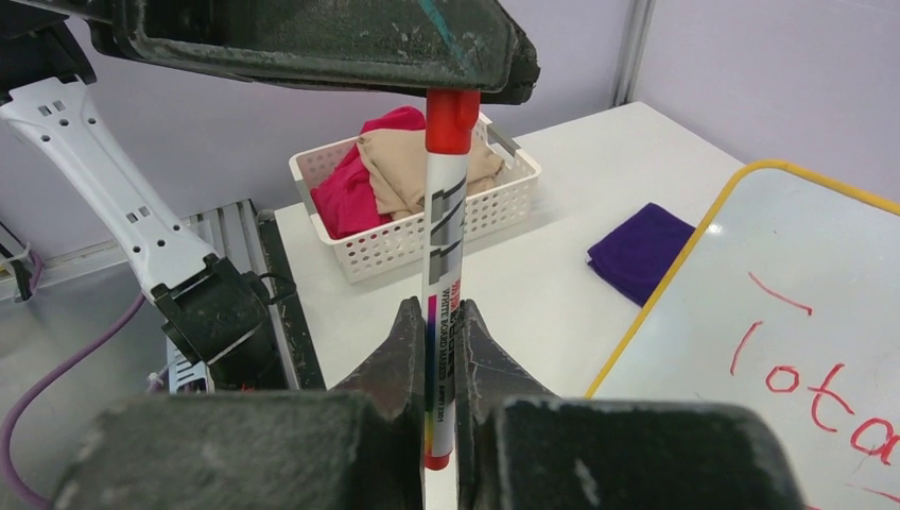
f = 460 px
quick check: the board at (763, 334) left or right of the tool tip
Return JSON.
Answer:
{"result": "right"}
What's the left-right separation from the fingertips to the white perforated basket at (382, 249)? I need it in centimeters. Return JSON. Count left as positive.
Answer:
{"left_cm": 7.9}
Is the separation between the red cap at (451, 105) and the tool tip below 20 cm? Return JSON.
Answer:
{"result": true}
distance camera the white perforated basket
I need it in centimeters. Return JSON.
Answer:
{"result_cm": 56.6}
